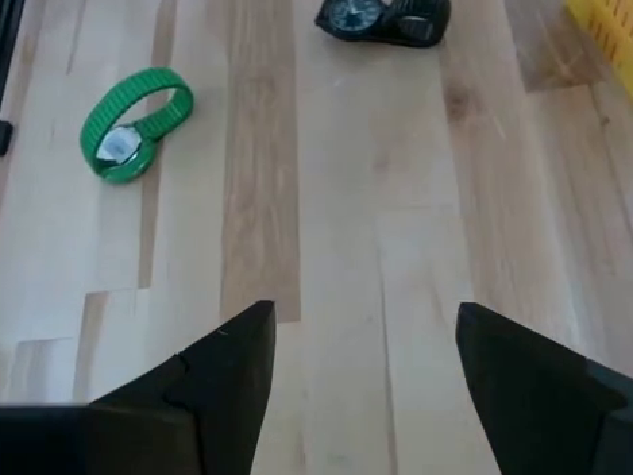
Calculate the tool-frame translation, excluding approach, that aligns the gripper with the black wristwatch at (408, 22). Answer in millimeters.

38mm right, 87mm up

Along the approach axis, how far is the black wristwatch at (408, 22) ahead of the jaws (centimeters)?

Around 18.5cm

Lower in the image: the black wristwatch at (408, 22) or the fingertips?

The fingertips

